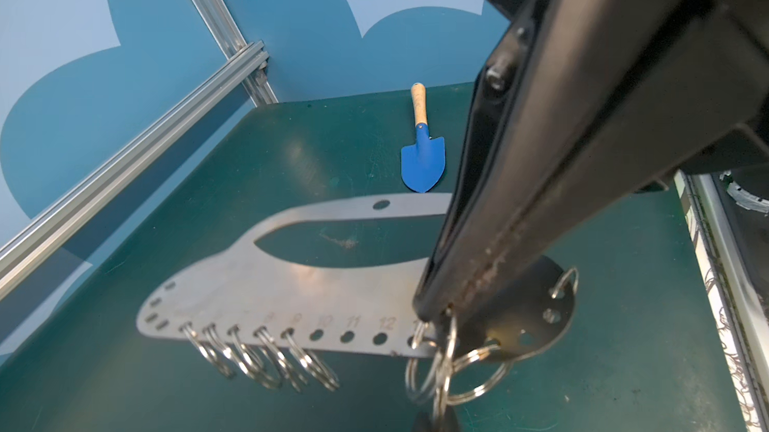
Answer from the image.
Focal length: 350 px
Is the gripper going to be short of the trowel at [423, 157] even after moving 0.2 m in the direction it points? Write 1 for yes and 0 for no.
1
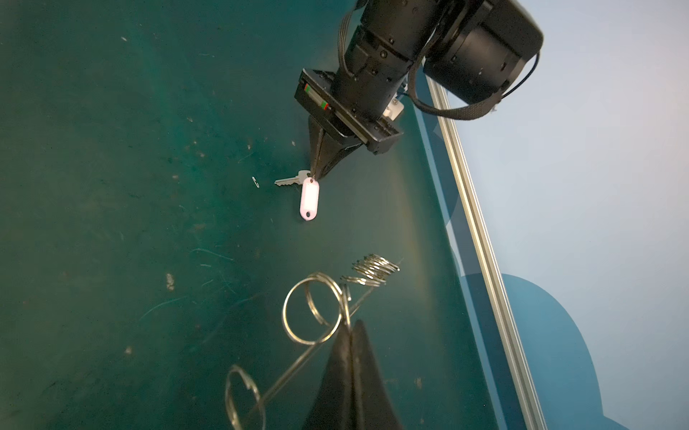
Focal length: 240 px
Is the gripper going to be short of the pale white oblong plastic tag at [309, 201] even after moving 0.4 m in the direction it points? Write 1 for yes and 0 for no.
0
